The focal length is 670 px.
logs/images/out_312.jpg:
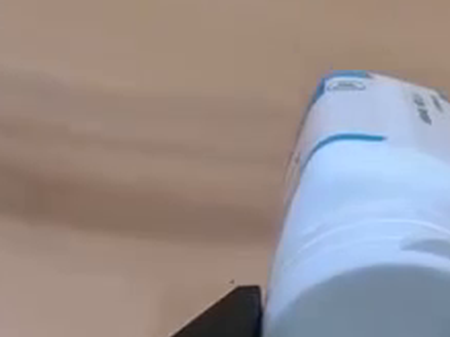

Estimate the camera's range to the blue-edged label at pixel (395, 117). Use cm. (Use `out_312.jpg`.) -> 12.3 cm
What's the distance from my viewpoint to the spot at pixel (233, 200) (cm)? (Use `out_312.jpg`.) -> 36.1 cm
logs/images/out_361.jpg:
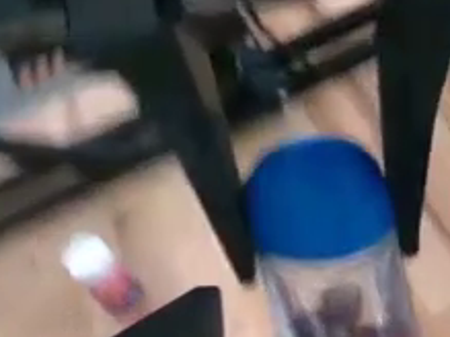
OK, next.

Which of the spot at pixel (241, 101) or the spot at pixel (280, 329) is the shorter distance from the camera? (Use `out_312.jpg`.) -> the spot at pixel (280, 329)
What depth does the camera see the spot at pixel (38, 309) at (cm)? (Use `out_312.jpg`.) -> 39.0 cm
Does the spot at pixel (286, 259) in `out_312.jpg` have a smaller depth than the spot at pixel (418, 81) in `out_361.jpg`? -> yes
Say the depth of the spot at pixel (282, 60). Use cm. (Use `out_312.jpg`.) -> 20.4 cm
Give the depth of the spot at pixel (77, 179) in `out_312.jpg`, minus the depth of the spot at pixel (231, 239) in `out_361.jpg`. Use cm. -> 18.9 cm
